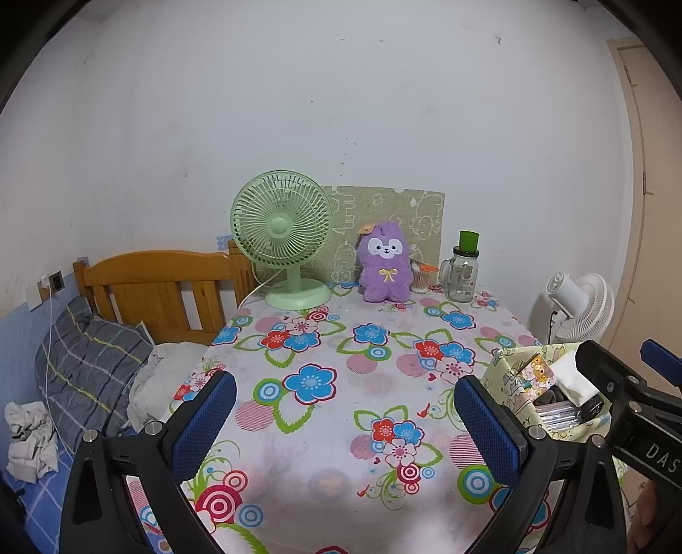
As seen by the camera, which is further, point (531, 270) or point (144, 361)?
point (531, 270)

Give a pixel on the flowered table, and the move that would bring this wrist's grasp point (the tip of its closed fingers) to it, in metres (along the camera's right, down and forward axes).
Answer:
[337,341], offset (-0.013, 0.049, 0.372)

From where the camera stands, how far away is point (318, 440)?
0.294m

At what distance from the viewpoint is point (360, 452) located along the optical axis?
0.277m

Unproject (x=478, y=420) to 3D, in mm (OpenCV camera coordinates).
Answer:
(52, 47, 84)

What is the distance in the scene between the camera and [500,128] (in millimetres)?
583

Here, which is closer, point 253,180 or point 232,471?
point 232,471

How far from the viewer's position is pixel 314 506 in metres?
0.208

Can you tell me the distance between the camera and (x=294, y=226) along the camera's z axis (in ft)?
1.664

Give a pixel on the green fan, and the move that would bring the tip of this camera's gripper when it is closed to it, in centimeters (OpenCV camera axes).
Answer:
[284, 232], offset (-12.0, -16.6, 37.5)

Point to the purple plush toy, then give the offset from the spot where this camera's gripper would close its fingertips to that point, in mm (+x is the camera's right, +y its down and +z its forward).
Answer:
[385,264], offset (103, -119, 519)

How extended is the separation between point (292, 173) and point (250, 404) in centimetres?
42.5

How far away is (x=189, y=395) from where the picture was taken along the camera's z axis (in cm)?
34.5

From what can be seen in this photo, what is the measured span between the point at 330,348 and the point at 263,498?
0.994ft

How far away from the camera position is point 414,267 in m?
0.706

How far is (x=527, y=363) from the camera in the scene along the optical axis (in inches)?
11.07

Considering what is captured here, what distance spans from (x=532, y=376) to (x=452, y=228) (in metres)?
0.561

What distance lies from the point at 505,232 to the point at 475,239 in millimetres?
232

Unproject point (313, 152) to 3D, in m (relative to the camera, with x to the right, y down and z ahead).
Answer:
(-0.085, -0.403, 0.643)

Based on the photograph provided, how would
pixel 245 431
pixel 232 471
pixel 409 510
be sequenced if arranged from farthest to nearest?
pixel 245 431
pixel 232 471
pixel 409 510

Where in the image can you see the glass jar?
[463, 272]
